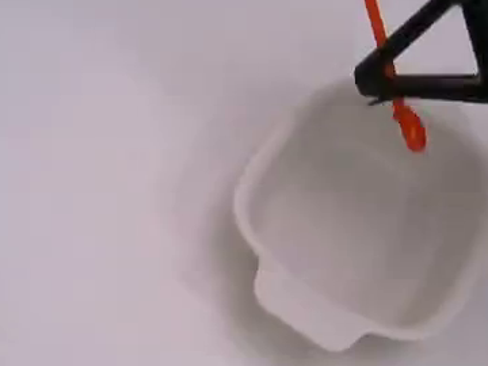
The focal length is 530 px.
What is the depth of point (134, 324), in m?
0.278
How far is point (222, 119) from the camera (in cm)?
38.3
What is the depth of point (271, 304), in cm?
25.8
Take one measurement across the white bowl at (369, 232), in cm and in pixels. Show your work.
True size: about 14.8 cm
Edges: (254, 158), (478, 273)
Size in pixels = sqrt((478 - 254)^2 + (273 - 158)^2) = 252 px
